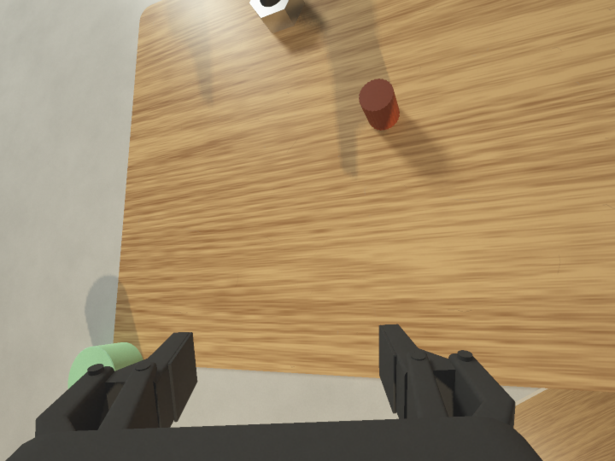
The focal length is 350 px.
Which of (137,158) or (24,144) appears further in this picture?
(24,144)

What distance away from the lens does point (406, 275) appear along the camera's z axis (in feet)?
0.654

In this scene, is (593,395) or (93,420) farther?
(593,395)

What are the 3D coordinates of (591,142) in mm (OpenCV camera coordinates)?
(143, -44, 177)

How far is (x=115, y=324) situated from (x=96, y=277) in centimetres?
4.7

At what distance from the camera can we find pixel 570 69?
186 millimetres

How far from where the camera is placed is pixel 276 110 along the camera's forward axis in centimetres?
25.3

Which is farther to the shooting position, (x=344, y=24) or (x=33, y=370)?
(x=33, y=370)

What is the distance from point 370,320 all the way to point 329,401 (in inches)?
2.08

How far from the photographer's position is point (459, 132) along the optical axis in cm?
20.2

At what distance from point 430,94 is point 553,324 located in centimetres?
14.2

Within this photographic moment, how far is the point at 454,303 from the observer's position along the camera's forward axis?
0.187 m

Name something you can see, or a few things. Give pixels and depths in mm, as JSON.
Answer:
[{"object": "nut", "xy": [278, 13], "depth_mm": 248}, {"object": "cap", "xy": [379, 104], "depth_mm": 196}]

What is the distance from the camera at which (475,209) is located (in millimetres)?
192

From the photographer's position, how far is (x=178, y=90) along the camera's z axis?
294 mm

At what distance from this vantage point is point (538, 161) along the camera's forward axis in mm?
184

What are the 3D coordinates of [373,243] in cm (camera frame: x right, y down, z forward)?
(3.9, 0.8, 20.9)

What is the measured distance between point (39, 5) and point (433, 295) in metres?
0.522
